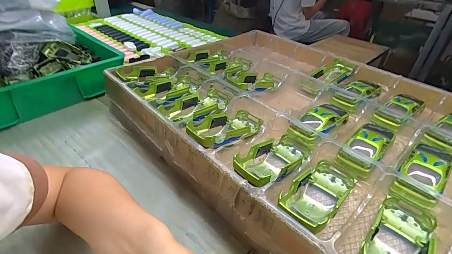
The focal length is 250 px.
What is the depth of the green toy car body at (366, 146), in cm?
37.5
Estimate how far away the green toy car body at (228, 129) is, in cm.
39.5
